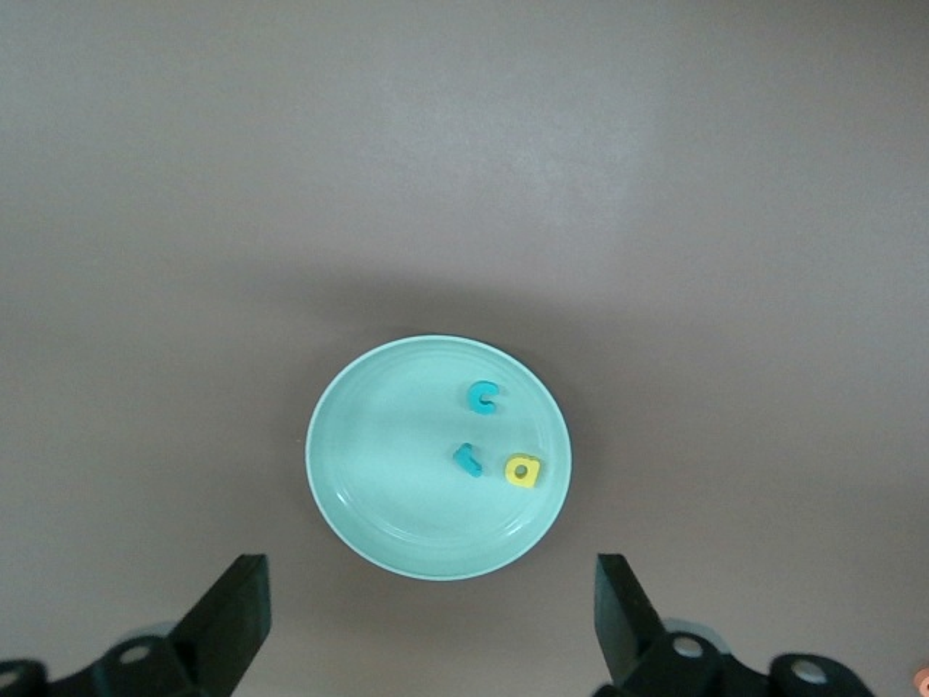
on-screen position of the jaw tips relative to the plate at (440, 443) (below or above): below
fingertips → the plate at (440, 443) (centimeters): 28
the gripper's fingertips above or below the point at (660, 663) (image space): above
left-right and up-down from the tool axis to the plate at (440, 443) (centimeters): 1 left and 3 down
